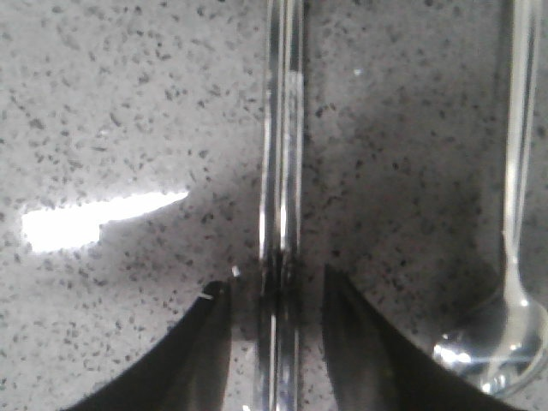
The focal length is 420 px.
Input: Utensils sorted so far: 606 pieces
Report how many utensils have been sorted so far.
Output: 606 pieces
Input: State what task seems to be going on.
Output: picking up metal chopsticks
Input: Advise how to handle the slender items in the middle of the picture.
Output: pinch both together, firmly and evenly
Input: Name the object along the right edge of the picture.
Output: a silver spoon
Input: Roughly how far is pixel [62, 235] from the silver spoon seen at [518, 171] in the actual scene, in inches? No need to be exact.
Output: 5 in.
Input: Give me the range from the camera to pixel [260, 172]. I need it in inches. No need to be exact.
Output: 5 in.
